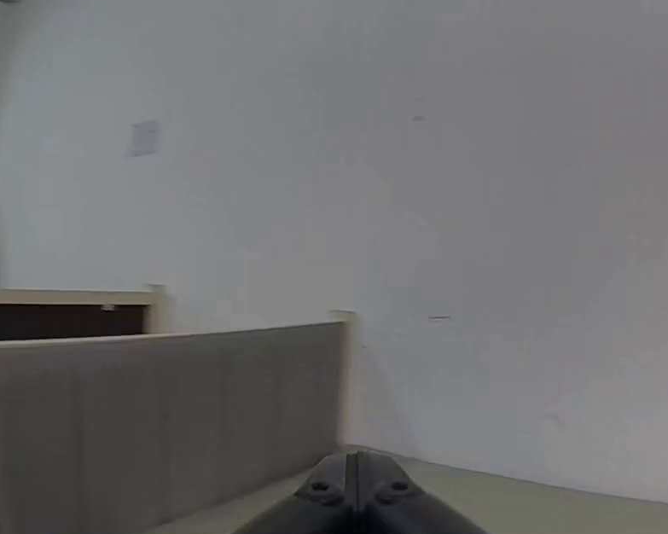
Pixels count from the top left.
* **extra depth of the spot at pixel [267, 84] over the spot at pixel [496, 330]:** 454mm
